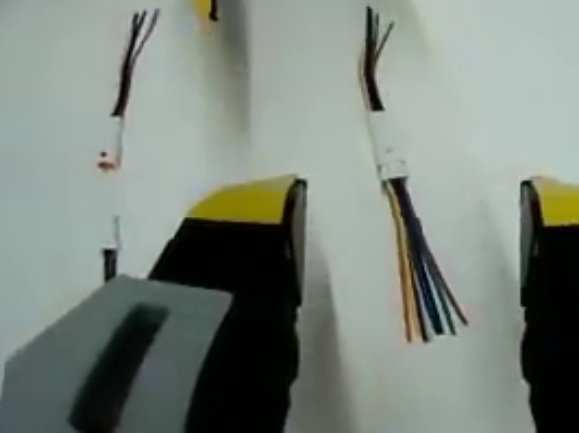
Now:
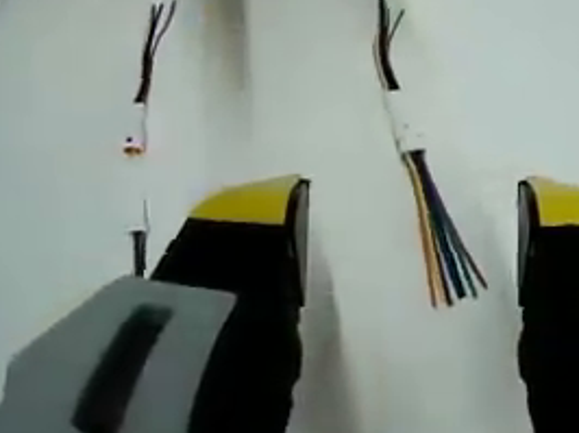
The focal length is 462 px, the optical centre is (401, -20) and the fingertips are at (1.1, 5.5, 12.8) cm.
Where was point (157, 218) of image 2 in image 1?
[128, 236]
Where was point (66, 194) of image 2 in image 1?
[41, 206]
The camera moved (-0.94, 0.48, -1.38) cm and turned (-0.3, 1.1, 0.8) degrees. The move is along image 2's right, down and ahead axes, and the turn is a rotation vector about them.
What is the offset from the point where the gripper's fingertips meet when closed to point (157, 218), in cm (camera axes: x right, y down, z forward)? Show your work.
Same point in image 1: (128, 236)
Lens distortion: too large to triangulate
Depth by eye ≈ 15.4 cm
Right of the camera ≈ -10.2 cm
Down from the camera ≈ 9.9 cm
From the fingertips = (right, down, depth) − fingertips = (-10.2, 9.9, 15.4) − (1.1, 5.5, 12.8) = (-11.3, 4.4, 2.6) cm
Would the fingertips close on that exact spot? no
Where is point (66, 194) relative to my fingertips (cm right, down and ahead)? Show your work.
Same point in image 1: (41, 206)
Lens distortion: too large to triangulate
Depth by eye ≈ 15.2 cm
Right of the camera ≈ -15.3 cm
Down from the camera ≈ 9.8 cm
From the fingertips = (right, down, depth) − fingertips = (-15.3, 9.8, 15.2) − (1.1, 5.5, 12.8) = (-16.4, 4.3, 2.4) cm
Would the fingertips close on that exact spot? no
